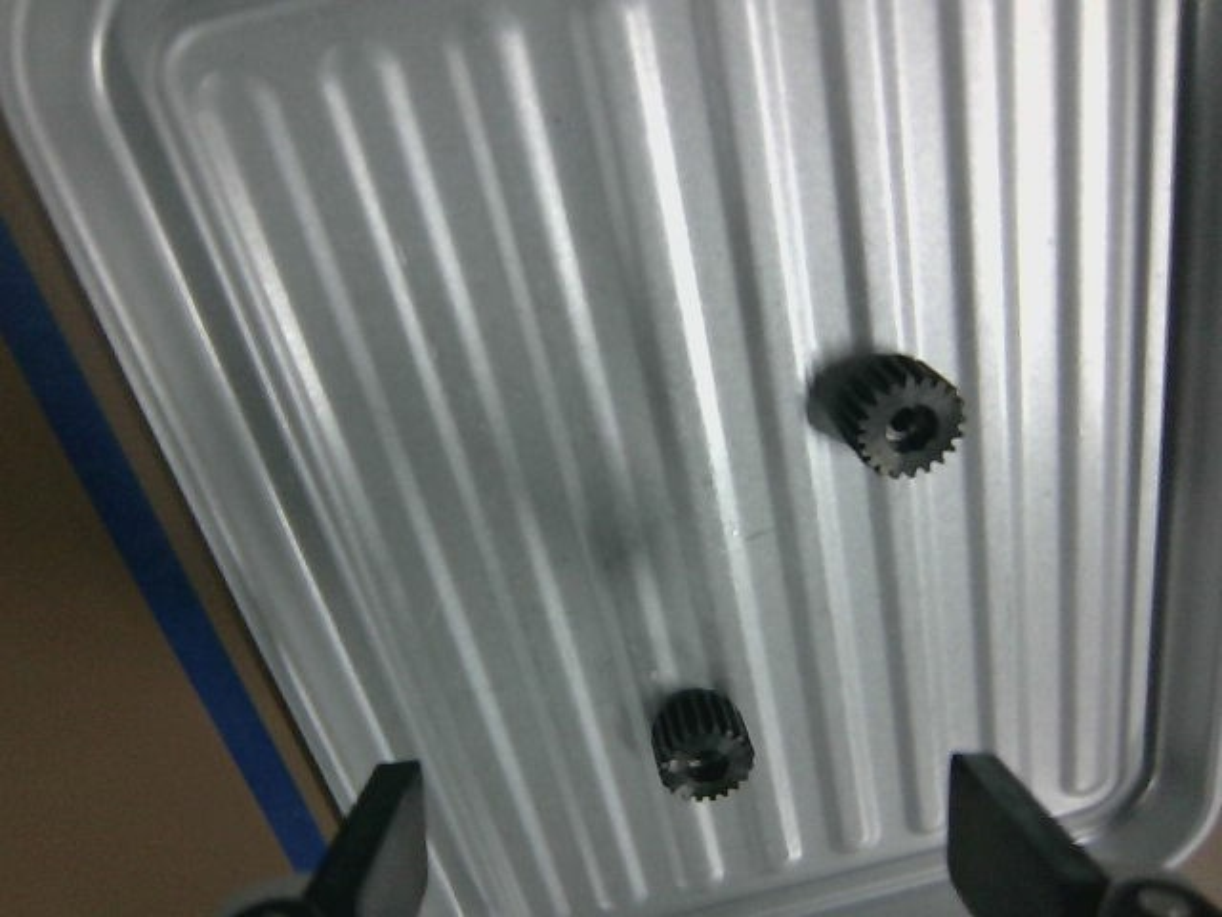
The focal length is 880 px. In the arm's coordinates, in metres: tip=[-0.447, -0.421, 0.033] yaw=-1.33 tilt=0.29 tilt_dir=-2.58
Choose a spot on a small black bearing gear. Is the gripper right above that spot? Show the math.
Small black bearing gear: pixel (701, 744)
Where the gripper would land: (653, 664)
Error right in the image ≈ 0.008 m
Error up in the image ≈ -0.013 m
Image right, in the arm's axes = (cos(yaw), sin(yaw)) = (cos(-1.33), sin(-1.33)) = (0.238, -0.971)
Image up, in the arm's axes = (-sin(yaw), cos(yaw)) = (0.971, 0.238)
Move = error right × image right + error up × image up = 0.008 × (0.238, -0.971) + (-0.013) × (0.971, 0.238) = (-0.011, -0.011) m
New position = tip + move = (-0.447, -0.421) + (-0.011, -0.011) = (-0.458, -0.432) m
Length of the move = √((-0.011)² + (-0.011)²) = 0.016 m
Lined up (within 0.02 m)? 0.016 < 0.02, so yes
